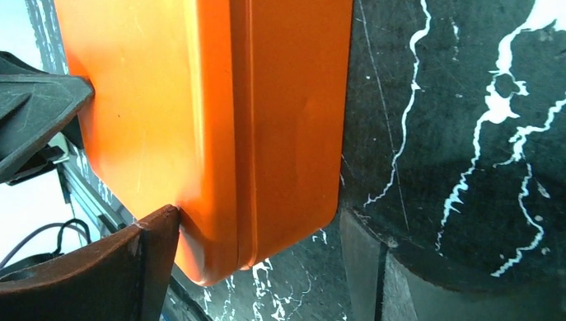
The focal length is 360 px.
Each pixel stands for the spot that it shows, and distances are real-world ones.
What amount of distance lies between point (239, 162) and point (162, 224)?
34mm

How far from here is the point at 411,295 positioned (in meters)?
0.07

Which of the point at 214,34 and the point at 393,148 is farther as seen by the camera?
the point at 393,148

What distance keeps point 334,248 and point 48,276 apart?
138mm

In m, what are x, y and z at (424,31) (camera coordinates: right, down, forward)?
(0.049, -0.045, 0.126)

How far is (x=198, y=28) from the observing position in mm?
102

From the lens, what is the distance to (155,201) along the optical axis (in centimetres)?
16.7

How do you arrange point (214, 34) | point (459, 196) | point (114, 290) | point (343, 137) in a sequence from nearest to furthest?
point (114, 290), point (214, 34), point (459, 196), point (343, 137)

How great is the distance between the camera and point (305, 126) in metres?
0.14

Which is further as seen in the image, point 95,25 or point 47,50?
point 47,50

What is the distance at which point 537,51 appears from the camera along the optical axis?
10.4 cm

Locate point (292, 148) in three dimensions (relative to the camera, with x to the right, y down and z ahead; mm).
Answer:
(4, -5, 143)

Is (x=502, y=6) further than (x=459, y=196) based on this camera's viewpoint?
No

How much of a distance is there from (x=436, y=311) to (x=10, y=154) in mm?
245

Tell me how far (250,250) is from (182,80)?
0.238 feet

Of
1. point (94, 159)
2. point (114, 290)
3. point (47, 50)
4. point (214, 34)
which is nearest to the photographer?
point (114, 290)

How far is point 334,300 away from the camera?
0.641 feet

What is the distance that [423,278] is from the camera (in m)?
0.07

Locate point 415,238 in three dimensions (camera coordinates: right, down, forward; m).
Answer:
(0.055, 0.033, 0.148)

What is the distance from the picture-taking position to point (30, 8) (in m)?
0.55

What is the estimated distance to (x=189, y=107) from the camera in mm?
117

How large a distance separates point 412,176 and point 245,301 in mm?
184

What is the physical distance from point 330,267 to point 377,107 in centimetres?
9.2
